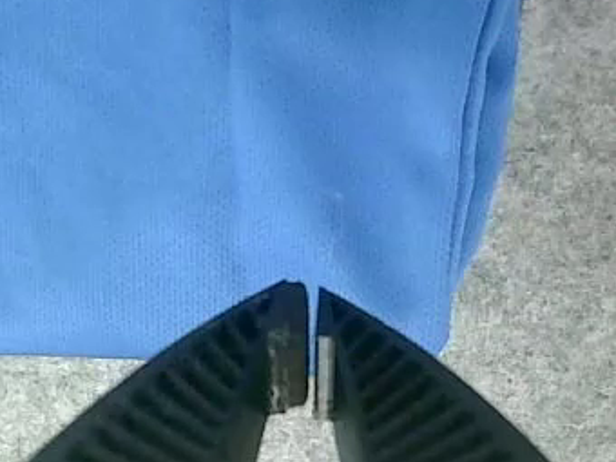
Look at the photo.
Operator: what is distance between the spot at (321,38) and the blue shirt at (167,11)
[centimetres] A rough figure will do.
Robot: Approximately 3 centimetres.
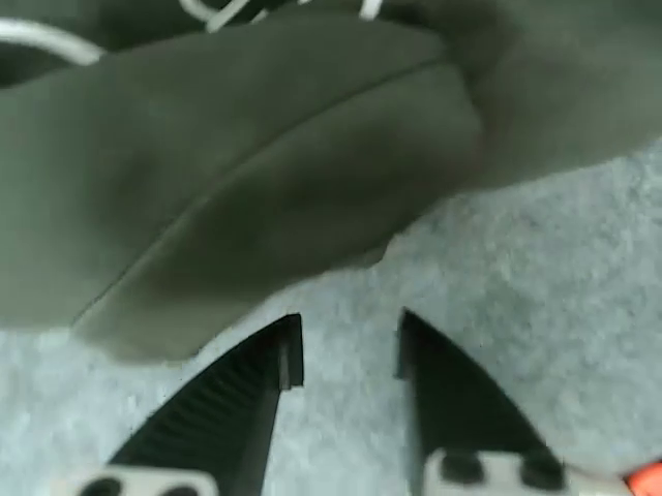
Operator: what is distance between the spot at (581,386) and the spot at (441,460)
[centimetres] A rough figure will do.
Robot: Approximately 12 centimetres.
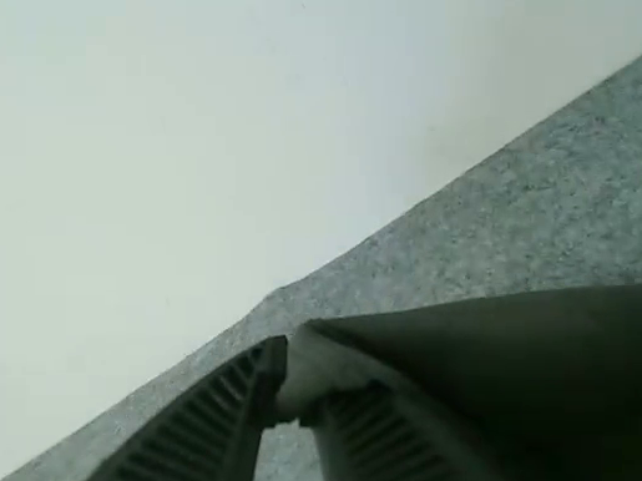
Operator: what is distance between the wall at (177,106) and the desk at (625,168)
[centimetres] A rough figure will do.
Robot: Approximately 27 centimetres.
